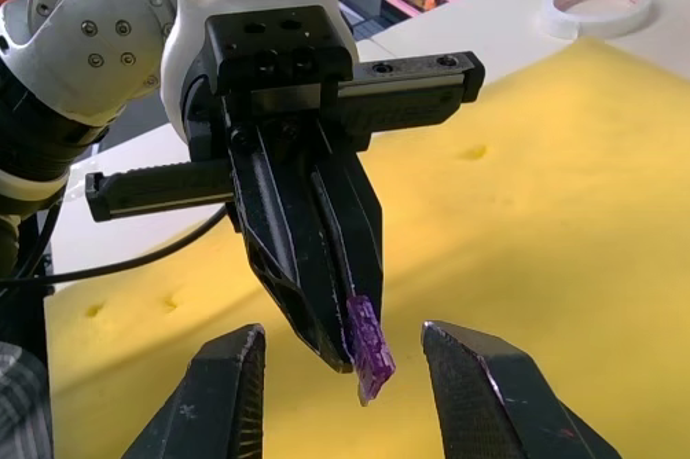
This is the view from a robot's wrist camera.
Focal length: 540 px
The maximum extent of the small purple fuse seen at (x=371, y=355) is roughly 2.0cm.
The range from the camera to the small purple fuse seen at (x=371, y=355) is 10.5cm.
